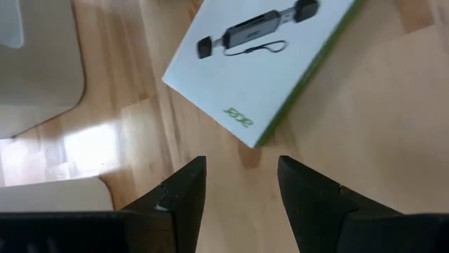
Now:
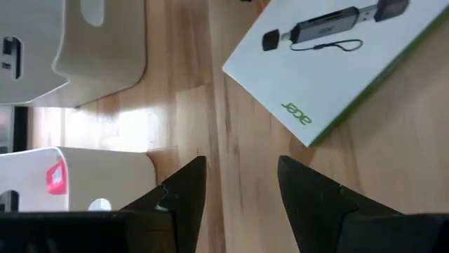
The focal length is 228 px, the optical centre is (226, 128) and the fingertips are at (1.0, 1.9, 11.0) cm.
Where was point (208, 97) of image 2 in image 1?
[154, 110]
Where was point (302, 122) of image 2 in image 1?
[244, 125]
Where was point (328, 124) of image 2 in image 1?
[269, 124]
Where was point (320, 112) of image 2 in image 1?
[259, 112]
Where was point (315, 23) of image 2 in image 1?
[243, 28]
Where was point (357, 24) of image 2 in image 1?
[280, 26]
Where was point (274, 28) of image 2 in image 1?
[206, 35]
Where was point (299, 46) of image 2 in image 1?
[232, 51]
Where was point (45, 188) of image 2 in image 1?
out of view
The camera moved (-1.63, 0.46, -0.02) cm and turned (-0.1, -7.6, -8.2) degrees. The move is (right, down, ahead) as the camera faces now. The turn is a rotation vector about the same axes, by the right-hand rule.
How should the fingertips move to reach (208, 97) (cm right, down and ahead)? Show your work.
In image 1: (154, 110)
Lens distortion: small
Without the rotation = (154, 110) rotated by (0.1, 7.6, 8.2) degrees = (189, 103)
Parallax in x = 189 - 208 = -19 px
Pixels from centre = 189 - 226 = -37 px
Depth = (focal length * move right - pixels from centre * move ahead) / parallax = (228 * (-1.63) - (-37) * (-0.02)) / (-19) = (-371.64 - 0.74) / (-19) = -372.38 / (-19) = 19.6 cm
Right of the camera = (x - centre x) * depth / focal length = (208 - 226) * 19.6 / 228 = -1.5 cm
Down from the camera = (y - centre y) * depth / focal length = (97 - 128) * 19.6 / 228 = -2.7 cm
Offset = (right, down, depth) - fingertips = (-1.5, -2.7, 19.6) - (1.0, 1.9, 11.0) = (-2.5, -4.6, 8.6) cm
Between the fingers? no
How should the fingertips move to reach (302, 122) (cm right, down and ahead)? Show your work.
In image 1: (244, 125)
Lens distortion: small
Without the rotation = (244, 125) rotated by (0.1, 7.6, 8.2) degrees = (275, 129)
Parallax in x = 275 - 302 = -27 px
Pixels from centre = 275 - 226 = 49 px
Depth = (focal length * move right - pixels from centre * move ahead) / parallax = (228 * (-1.63) - 49 * (-0.02)) / (-27) = (-371.64 - (-0.98)) / (-27) = -370.66 / (-27) = 13.7 cm
Right of the camera = (x - centre x) * depth / focal length = (302 - 226) * 13.7 / 228 = 4.6 cm
Down from the camera = (y - centre y) * depth / focal length = (122 - 128) * 13.7 / 228 = -0.4 cm
Offset = (right, down, depth) - fingertips = (4.6, -0.4, 13.7) - (1.0, 1.9, 11.0) = (3.6, -2.3, 2.7) cm
Between the fingers? no
